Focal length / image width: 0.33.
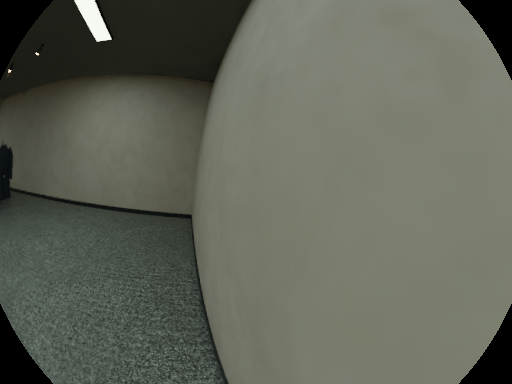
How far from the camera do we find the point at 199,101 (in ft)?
9.67

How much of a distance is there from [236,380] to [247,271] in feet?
1.68

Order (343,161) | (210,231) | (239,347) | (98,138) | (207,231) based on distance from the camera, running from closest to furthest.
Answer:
(343,161)
(239,347)
(210,231)
(207,231)
(98,138)

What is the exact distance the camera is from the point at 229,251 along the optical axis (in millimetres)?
459

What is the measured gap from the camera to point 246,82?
1.602 feet

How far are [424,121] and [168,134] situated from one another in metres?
3.47

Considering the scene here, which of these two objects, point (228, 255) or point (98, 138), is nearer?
point (228, 255)

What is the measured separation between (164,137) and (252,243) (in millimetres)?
3266

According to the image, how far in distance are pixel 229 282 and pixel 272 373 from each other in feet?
0.96

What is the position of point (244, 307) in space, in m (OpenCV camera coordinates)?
(-0.026, 0.264, 0.321)

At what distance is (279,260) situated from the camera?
0.733ft

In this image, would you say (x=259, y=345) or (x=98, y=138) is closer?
(x=259, y=345)

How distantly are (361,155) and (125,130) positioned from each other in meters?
3.73

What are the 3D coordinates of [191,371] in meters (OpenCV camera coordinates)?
(-0.339, 0.944, 0.468)

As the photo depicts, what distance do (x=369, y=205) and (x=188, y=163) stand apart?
3.33m

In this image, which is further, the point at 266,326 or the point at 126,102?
the point at 126,102

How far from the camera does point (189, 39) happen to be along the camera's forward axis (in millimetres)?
1569

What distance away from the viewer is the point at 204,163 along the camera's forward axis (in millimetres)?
1489

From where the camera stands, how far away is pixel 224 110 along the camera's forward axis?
32.37 inches

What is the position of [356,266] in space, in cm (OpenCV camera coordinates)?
(8.4, 6.2, 11.4)

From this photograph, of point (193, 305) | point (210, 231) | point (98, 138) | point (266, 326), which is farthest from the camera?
point (98, 138)

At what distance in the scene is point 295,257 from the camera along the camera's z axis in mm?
192

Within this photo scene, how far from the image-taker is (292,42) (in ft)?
0.75
